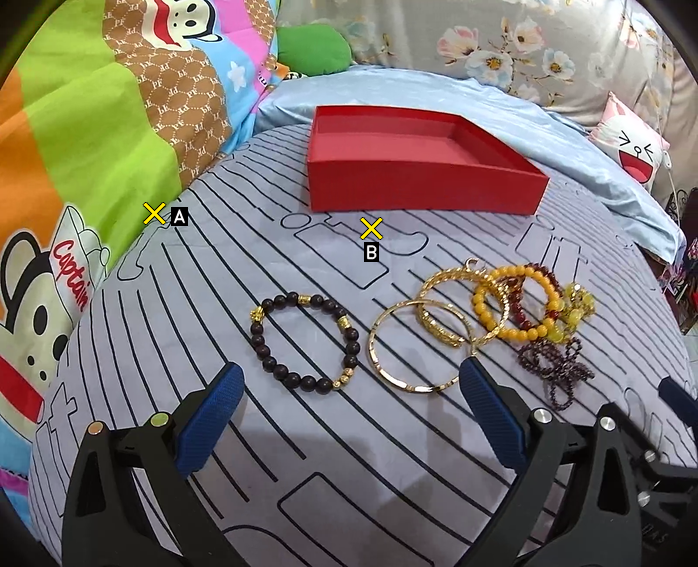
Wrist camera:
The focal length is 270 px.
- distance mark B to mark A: 9 in
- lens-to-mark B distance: 8 in
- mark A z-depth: 9 in
